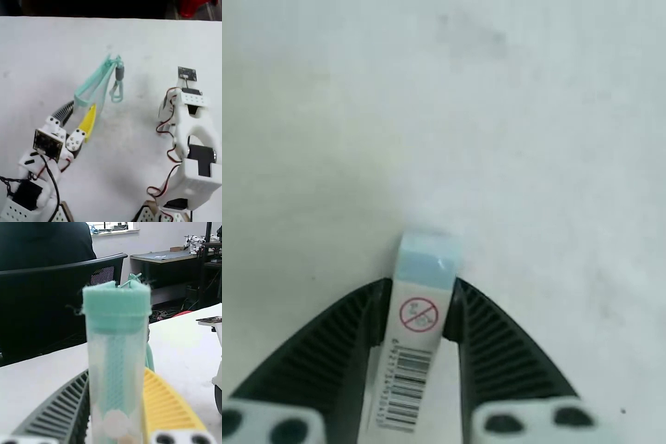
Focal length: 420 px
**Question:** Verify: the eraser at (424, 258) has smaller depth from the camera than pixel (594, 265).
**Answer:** Yes

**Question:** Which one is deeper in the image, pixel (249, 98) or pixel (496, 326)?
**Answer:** Pixel (249, 98)

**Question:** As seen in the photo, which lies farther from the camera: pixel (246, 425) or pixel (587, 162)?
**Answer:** Pixel (587, 162)

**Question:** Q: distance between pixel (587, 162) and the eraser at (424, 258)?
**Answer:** 59 millimeters

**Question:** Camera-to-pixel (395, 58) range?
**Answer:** 122 millimeters

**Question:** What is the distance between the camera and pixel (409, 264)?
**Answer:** 119 millimeters

